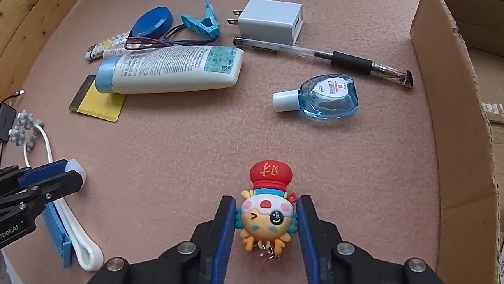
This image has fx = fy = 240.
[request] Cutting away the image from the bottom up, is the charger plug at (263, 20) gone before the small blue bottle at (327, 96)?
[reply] no
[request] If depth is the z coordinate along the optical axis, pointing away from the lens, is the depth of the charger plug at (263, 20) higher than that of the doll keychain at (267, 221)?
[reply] yes
